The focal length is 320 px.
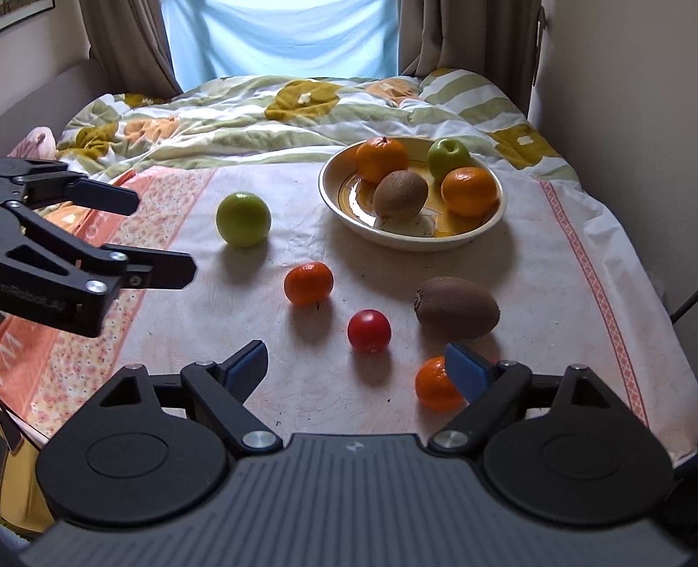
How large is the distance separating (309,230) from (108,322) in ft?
0.755

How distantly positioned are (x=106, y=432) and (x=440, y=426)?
0.199 metres

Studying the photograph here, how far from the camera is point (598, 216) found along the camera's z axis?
1.034 feet

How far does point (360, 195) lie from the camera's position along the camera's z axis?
354 mm

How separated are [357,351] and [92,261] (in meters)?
0.187

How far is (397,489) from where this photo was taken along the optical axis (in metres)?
0.045

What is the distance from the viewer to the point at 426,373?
0.199m

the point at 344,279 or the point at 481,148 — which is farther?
the point at 481,148

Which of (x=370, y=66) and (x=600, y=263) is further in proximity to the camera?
(x=370, y=66)

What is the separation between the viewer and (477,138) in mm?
766

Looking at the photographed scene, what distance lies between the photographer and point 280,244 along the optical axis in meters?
0.316

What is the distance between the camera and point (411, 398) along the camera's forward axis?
0.692 ft

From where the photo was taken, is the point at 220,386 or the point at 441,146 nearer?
the point at 220,386

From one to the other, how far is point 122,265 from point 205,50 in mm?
1723

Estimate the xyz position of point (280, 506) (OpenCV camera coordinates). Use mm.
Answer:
(-11, 37, 40)

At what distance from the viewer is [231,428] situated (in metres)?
0.061

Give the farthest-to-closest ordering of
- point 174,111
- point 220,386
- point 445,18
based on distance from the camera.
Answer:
point 174,111, point 445,18, point 220,386

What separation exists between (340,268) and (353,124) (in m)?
0.667

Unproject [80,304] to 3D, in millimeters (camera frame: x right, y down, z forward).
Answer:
(-85, 11, 75)

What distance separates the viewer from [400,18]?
39.59 inches

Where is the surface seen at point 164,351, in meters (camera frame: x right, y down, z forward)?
(-0.159, 0.068, 0.235)

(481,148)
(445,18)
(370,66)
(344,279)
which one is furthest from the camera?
(370,66)

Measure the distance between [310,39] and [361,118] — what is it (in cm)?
81.5
